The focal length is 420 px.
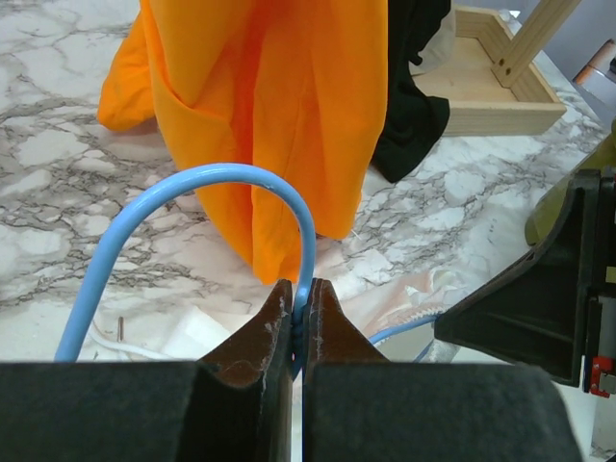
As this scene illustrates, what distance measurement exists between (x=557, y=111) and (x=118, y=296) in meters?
0.62

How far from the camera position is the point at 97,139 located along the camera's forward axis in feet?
1.39

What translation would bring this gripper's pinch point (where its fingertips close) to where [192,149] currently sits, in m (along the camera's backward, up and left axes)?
(-0.086, 0.066, 0.063)

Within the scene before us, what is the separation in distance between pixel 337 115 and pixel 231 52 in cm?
6.7

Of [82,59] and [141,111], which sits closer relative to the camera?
[141,111]

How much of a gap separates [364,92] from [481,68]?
56.2cm

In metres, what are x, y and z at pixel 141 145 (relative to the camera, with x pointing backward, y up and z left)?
(-0.433, 0.087, 0.170)

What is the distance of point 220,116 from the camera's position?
0.23m

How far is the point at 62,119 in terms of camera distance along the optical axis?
425 mm

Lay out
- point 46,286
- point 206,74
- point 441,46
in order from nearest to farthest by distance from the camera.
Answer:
1. point 206,74
2. point 46,286
3. point 441,46

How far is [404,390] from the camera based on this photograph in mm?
32

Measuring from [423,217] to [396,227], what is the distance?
0.04 meters

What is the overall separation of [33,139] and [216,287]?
22.8cm

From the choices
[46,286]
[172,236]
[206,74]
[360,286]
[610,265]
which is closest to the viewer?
[610,265]

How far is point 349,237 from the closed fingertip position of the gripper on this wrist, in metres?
0.30

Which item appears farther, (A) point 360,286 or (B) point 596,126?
(B) point 596,126

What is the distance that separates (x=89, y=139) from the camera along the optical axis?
1.383 ft

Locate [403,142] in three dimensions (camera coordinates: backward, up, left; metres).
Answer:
(-0.506, 0.108, -0.118)

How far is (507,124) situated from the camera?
0.59 meters

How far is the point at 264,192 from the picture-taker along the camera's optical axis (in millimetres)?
279

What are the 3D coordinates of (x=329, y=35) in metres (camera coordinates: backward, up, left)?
(-0.208, 0.098, -0.011)

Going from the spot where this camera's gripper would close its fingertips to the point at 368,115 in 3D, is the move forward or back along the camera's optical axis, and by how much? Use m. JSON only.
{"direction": "forward", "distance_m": 0.089}

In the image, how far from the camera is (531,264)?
0.20 meters

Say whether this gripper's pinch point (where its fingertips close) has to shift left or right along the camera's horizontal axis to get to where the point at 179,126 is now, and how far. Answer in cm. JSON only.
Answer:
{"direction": "left", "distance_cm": 6.6}

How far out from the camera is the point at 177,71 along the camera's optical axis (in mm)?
200

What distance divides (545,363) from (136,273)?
315 millimetres

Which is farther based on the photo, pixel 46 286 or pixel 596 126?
pixel 596 126
